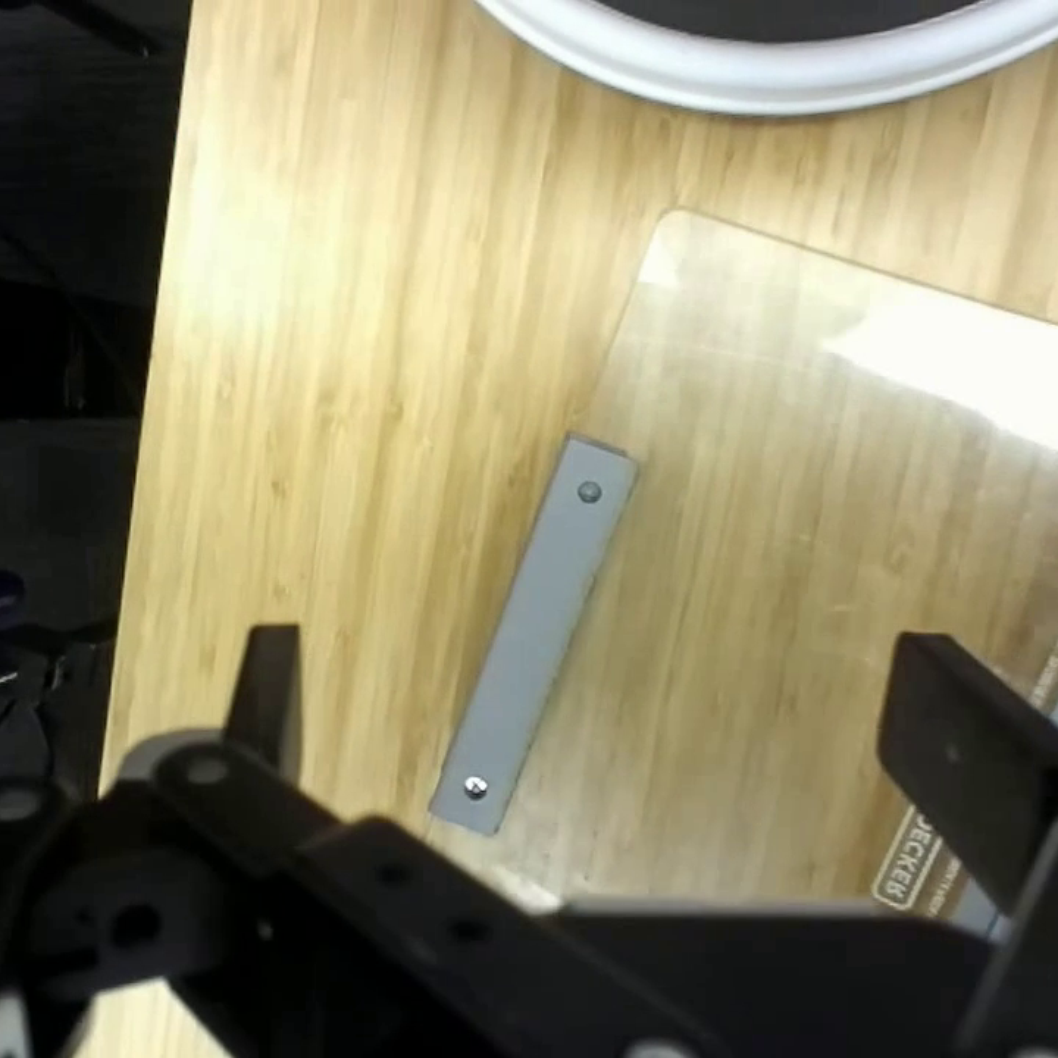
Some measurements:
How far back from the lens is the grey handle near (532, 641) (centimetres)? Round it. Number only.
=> 33
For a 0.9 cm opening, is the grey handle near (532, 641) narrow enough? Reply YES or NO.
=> NO
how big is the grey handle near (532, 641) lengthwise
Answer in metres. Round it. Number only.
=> 0.13
